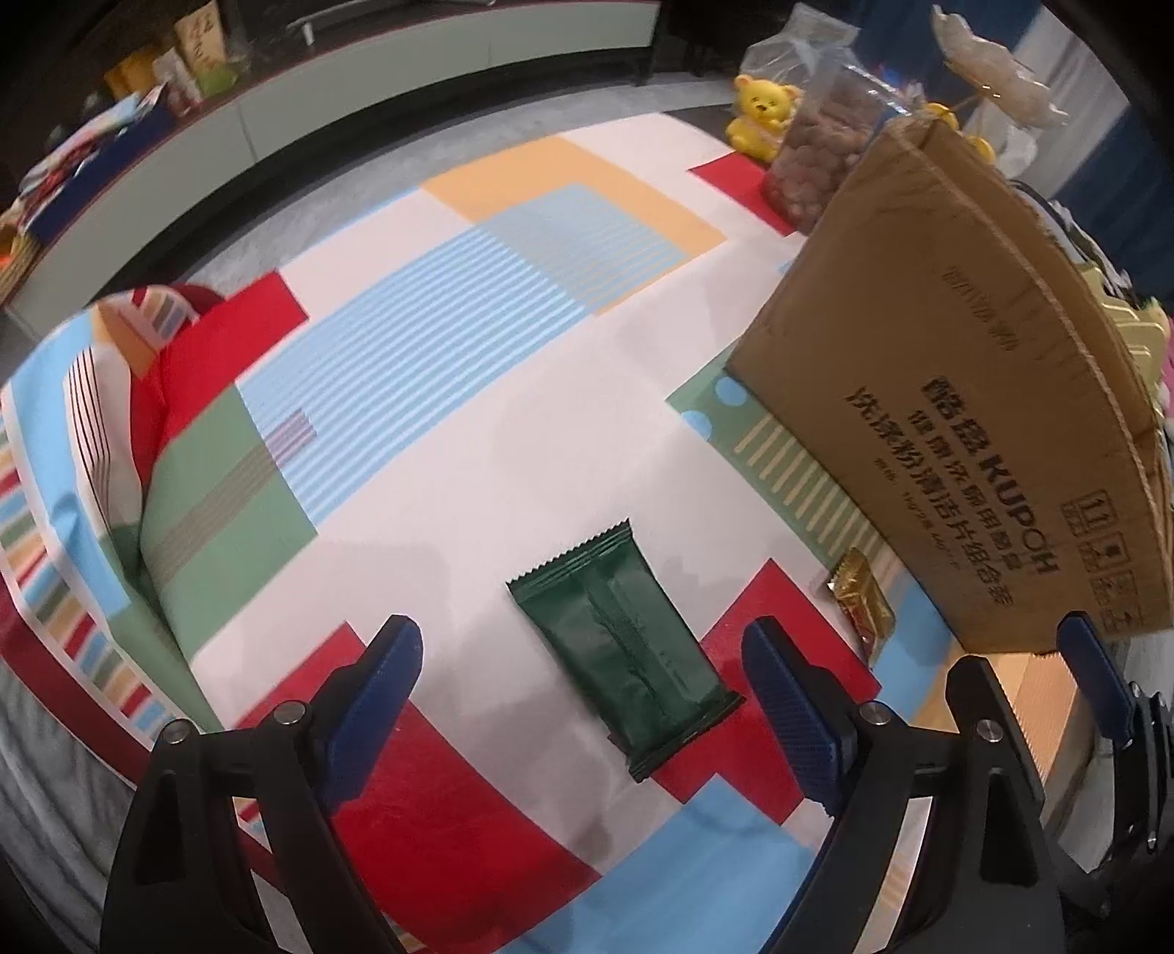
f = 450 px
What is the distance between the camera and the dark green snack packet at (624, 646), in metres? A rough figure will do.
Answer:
Approx. 0.16 metres
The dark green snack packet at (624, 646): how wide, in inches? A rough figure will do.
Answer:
Approx. 2 inches
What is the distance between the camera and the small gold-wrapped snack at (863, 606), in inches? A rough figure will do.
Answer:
Approx. 7 inches
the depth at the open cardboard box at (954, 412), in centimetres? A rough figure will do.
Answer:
Approx. 12 centimetres
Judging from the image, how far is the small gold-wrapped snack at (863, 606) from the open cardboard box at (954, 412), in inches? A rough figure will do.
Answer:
Approx. 4 inches
